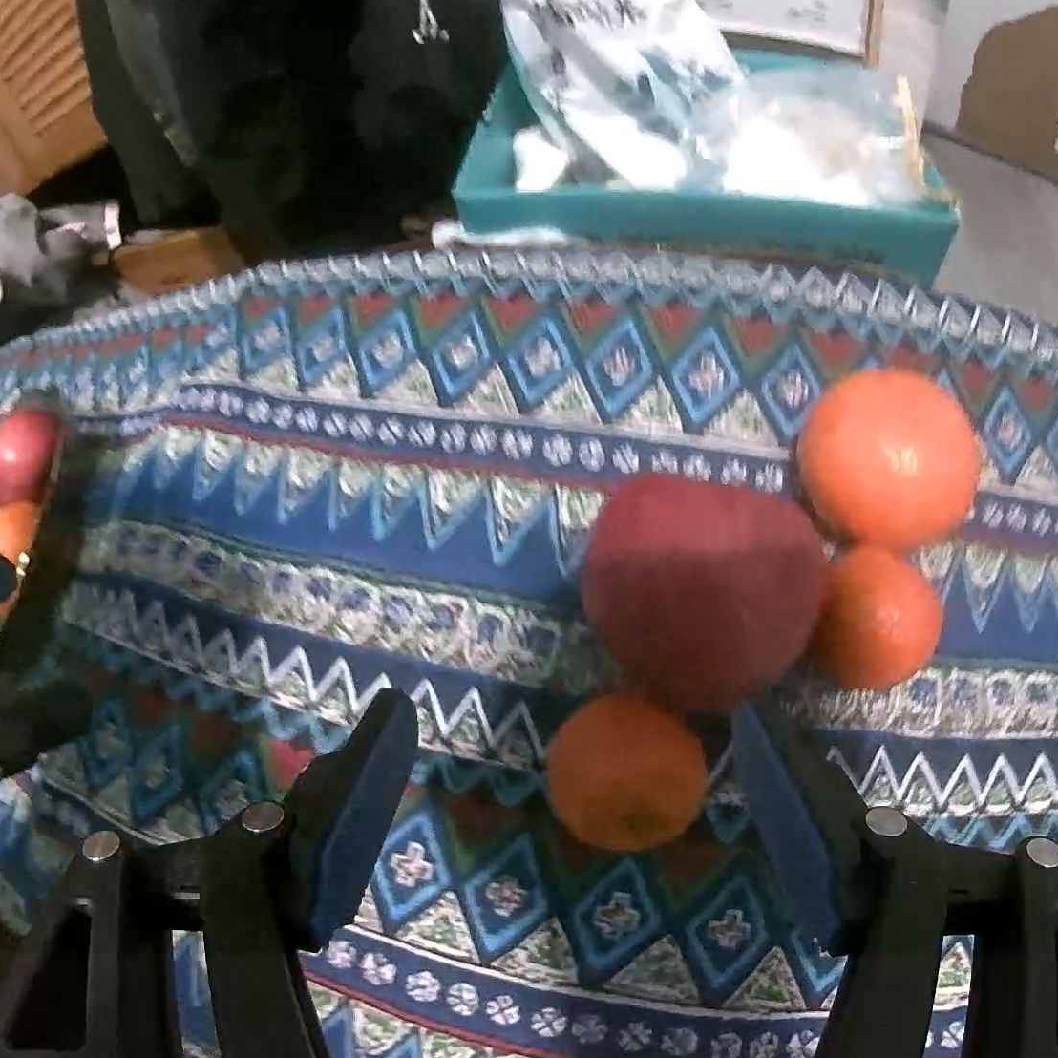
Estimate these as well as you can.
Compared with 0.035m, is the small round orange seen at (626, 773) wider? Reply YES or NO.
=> YES.
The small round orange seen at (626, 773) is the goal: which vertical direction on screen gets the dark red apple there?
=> Down.
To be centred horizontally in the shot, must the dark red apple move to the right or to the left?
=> Left.
